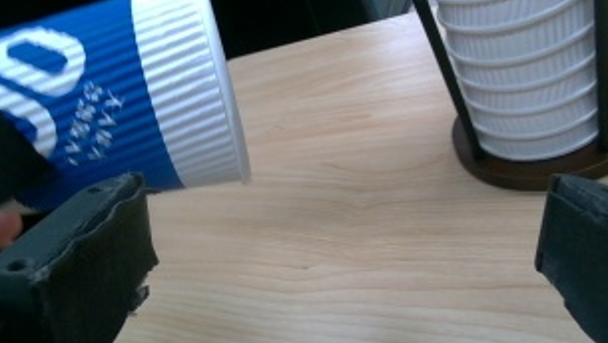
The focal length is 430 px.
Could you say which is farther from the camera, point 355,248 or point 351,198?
point 351,198

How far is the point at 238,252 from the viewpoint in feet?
1.044

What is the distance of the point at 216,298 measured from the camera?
0.965 feet

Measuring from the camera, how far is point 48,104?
0.413 ft

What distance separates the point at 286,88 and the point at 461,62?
0.939 feet

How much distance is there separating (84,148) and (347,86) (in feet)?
1.072

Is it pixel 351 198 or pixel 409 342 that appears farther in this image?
pixel 351 198

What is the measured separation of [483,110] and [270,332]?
0.573 feet

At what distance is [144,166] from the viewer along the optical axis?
0.453 feet

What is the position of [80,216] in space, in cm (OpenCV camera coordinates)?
(-3.8, 0.8, 7.3)

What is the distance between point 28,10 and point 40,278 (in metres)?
1.253

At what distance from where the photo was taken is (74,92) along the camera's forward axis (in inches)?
4.96

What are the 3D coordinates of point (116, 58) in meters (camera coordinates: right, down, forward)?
(-0.055, -0.033, 0.126)

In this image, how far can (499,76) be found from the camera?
8.55 inches

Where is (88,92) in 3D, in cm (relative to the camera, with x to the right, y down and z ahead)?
(-6.3, -2.3, 12.6)

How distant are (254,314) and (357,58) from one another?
302mm

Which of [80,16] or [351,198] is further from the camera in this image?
[351,198]

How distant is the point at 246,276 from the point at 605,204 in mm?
248

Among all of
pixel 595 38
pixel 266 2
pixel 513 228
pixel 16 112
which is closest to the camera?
pixel 16 112

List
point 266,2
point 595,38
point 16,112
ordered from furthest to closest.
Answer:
point 266,2 → point 595,38 → point 16,112

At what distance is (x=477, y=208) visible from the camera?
0.825 ft

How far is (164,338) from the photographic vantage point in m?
0.287

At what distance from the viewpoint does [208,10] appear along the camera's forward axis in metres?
0.129
